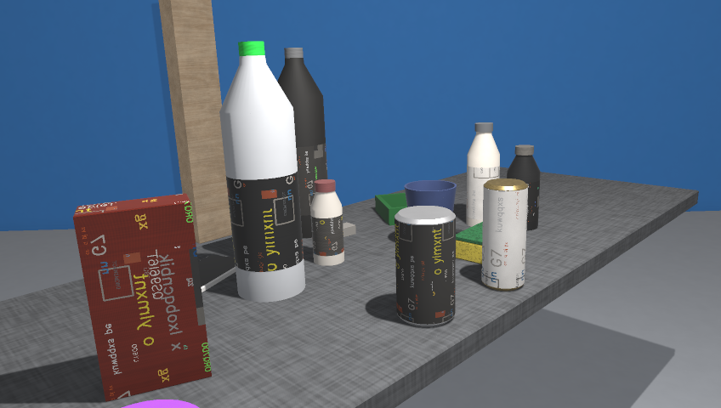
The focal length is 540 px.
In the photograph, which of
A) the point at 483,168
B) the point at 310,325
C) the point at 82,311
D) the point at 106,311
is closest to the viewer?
the point at 106,311

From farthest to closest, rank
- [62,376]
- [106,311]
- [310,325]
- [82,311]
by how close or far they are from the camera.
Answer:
[82,311] → [310,325] → [62,376] → [106,311]

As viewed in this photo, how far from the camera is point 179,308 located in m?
0.484

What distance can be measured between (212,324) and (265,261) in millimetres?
95

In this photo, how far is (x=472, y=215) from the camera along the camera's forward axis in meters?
0.932

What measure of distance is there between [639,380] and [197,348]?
5.112 feet

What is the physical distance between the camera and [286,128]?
2.085 feet

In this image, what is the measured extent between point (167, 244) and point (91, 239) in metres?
0.059

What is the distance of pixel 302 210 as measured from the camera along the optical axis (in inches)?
35.40

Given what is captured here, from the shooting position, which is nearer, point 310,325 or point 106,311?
point 106,311

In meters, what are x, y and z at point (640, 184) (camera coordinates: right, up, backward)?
(0.618, 0.042, -1.191)

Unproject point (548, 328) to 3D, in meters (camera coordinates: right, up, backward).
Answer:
(0.685, -0.453, -1.964)

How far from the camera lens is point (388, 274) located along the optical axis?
0.739m

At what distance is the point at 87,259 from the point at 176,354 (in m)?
0.117

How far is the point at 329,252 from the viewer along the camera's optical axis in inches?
30.60

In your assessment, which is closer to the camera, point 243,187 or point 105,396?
point 105,396

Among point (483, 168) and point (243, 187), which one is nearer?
point (243, 187)

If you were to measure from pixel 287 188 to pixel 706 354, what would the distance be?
171.4 cm

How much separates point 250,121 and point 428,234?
0.783 ft

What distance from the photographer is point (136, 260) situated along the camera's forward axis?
46.0cm

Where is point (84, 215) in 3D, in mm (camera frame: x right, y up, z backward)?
(-224, -9, -437)

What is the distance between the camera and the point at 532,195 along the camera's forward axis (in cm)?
89.1

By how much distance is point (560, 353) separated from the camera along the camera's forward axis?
5.896ft
